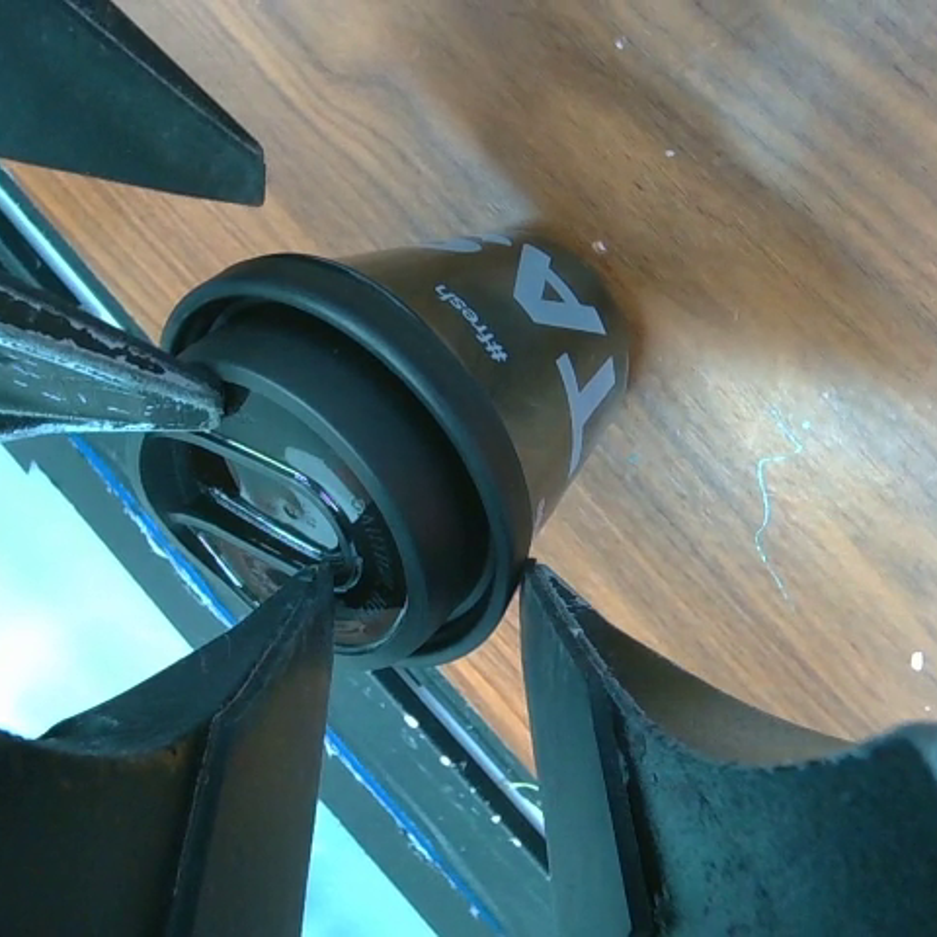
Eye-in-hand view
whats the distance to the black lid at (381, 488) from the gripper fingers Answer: roughly 3.2 centimetres
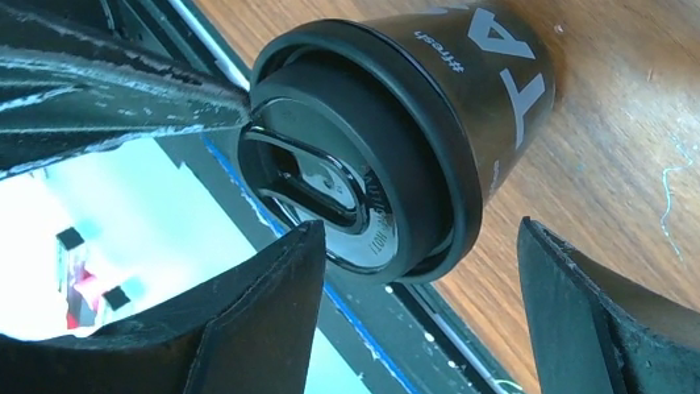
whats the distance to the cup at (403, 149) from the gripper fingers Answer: roughly 2.6 centimetres
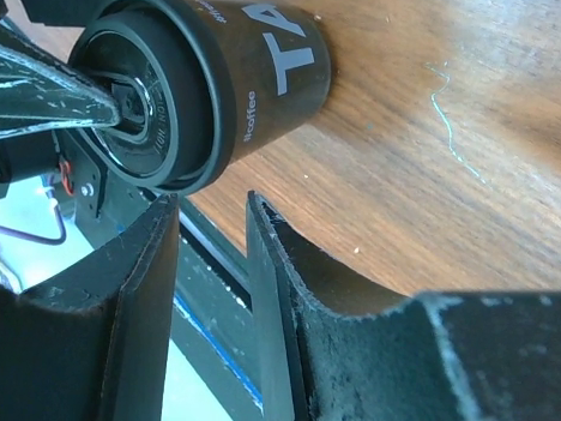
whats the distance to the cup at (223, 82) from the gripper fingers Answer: roughly 4.6 centimetres
